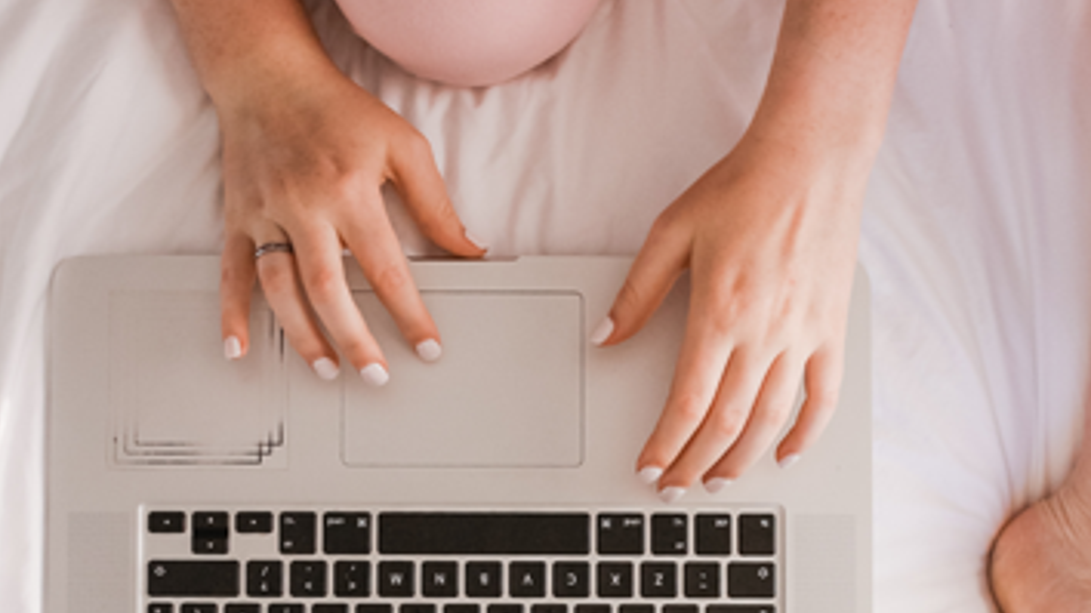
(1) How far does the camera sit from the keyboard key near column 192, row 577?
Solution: Approximately 70.7 centimetres.
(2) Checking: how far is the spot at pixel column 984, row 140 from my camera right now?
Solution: 75.4 centimetres, roughly.
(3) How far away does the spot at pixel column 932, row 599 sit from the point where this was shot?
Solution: It's 74.4 centimetres away.
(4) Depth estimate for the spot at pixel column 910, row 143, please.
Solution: Looks like 75.2 centimetres.
